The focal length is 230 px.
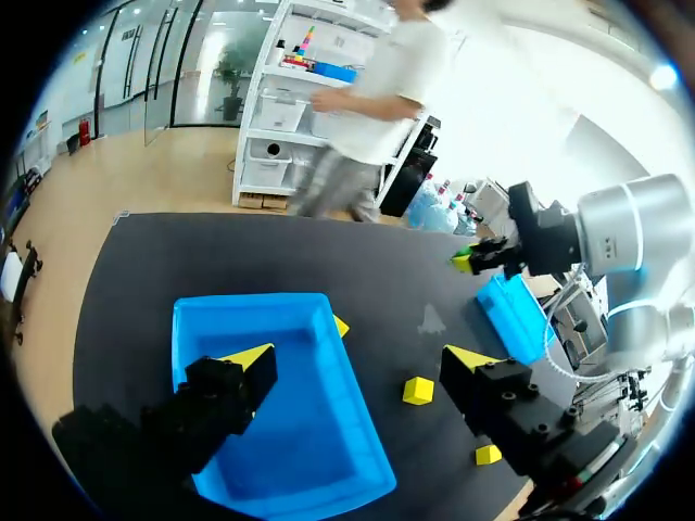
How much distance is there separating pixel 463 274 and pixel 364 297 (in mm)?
318

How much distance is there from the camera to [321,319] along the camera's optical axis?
24.8cm

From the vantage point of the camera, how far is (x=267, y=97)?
0.93 metres

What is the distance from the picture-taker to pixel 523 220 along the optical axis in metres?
0.21

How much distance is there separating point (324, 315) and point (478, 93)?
283.8cm

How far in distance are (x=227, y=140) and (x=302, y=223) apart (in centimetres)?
234.5

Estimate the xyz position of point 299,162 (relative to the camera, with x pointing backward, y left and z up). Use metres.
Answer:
(-1.330, 0.377, 0.661)

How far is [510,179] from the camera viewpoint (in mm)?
2684

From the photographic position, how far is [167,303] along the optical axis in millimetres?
221

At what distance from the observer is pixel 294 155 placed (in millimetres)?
1351

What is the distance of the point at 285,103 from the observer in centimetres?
99.7

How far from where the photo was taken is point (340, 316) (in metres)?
0.32

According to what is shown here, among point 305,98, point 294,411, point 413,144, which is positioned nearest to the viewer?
point 294,411

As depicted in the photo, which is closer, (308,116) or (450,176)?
(308,116)

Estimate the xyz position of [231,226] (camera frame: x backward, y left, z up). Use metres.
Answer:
(-0.347, 0.217, 0.067)

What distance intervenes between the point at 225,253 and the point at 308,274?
0.452 feet

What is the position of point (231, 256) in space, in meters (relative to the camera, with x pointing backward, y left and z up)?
(-0.311, 0.192, 0.013)

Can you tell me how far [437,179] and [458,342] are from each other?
2.53 metres

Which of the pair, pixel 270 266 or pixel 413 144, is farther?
pixel 413 144

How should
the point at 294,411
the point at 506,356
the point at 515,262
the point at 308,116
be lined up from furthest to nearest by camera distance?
1. the point at 308,116
2. the point at 506,356
3. the point at 515,262
4. the point at 294,411

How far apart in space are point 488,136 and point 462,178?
27.23 inches

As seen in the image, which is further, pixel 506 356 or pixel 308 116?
pixel 308 116

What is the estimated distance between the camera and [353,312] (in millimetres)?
339
